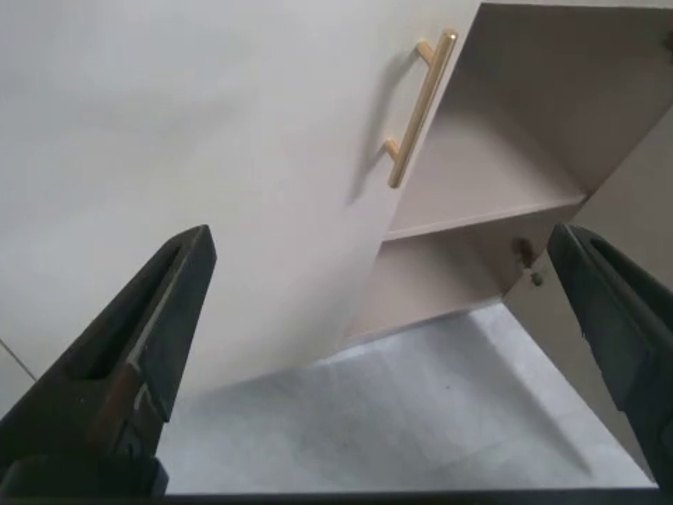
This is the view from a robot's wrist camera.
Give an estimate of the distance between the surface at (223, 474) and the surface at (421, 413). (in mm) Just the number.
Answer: 354
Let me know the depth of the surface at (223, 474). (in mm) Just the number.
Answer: 718
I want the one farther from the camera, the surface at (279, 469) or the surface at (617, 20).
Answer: surface at (279, 469)
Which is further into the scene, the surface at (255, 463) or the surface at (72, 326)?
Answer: surface at (255, 463)
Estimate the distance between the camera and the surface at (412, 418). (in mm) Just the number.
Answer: 817
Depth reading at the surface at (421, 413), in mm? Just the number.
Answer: 826
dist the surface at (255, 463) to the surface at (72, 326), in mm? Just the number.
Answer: 427
